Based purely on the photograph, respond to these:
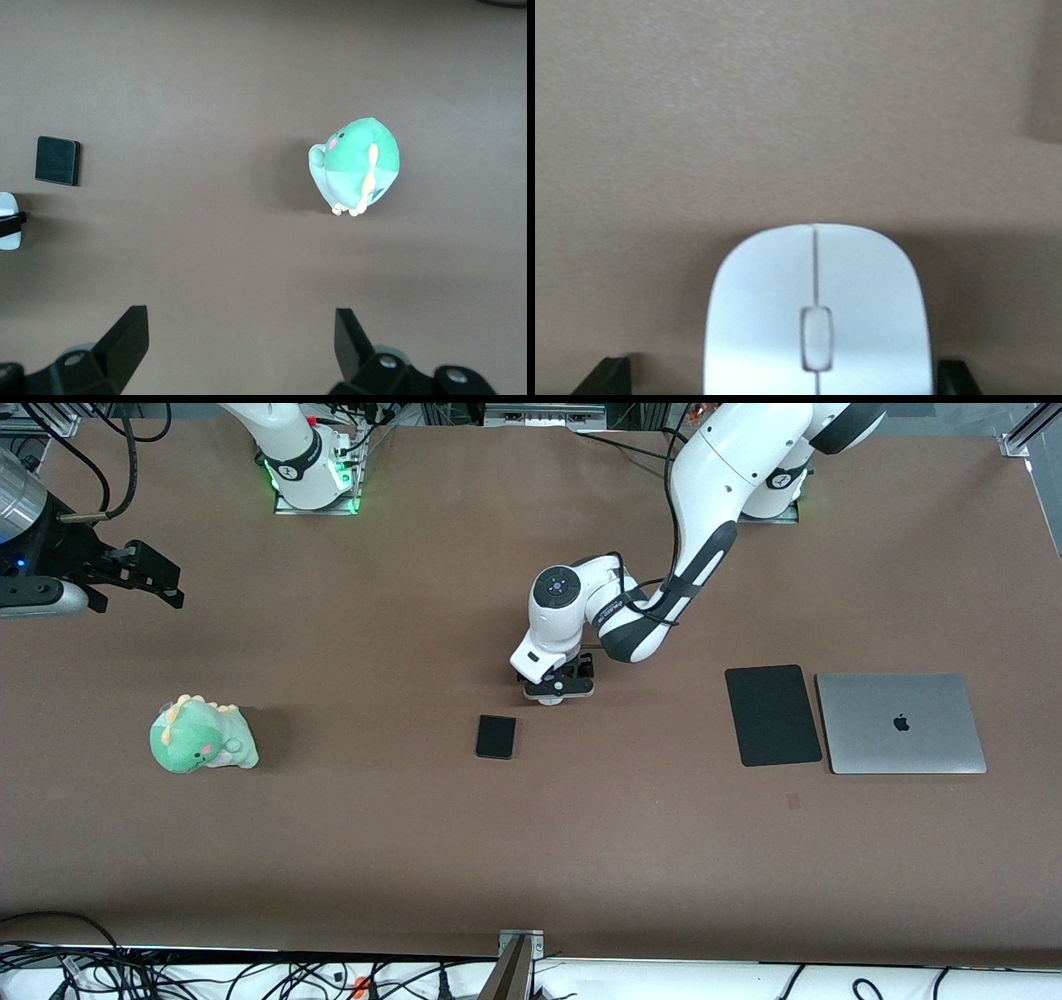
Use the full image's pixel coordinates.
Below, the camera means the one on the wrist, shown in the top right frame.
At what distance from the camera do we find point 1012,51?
143 mm

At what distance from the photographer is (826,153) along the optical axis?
0.15m

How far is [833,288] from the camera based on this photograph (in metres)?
0.13

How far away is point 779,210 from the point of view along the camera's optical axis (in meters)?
0.15

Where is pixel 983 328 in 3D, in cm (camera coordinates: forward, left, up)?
(14.7, -5.3, -3.7)

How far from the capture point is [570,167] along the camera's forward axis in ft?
0.51

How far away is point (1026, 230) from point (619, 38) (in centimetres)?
13.0

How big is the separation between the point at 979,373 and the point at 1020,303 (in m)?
0.02

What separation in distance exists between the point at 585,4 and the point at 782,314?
0.10m

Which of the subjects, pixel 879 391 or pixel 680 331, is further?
pixel 680 331

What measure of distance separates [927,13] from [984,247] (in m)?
0.07

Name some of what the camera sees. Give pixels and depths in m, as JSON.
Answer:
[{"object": "white mouse", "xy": [817, 364], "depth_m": 0.126}]

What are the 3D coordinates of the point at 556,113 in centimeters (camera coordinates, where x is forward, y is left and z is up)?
(15.4, 7.1, 2.5)

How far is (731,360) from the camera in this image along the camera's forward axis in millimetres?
129

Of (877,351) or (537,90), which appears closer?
(877,351)

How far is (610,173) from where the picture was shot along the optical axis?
0.15 m

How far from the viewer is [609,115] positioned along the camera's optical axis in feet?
0.50
